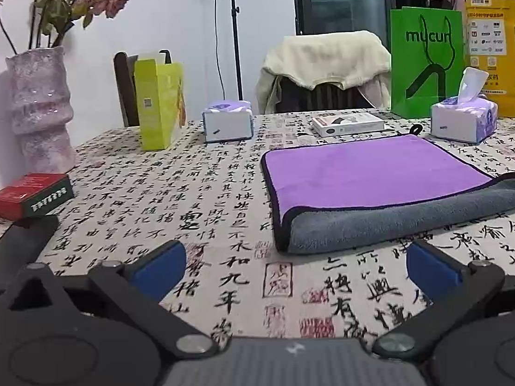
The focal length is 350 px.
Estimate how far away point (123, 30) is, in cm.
102.1
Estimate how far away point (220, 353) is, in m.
0.056
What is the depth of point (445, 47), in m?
0.752
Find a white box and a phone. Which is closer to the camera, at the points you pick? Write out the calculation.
White box: at (347, 123), depth: about 68.0 cm
Phone: at (11, 252), depth: about 26.7 cm
Compare the depths: 26.7 < 68.0
Closer to the camera: phone
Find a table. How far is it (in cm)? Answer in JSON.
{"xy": [225, 294], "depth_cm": 24.4}
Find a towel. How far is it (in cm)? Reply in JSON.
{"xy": [372, 178], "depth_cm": 43.7}
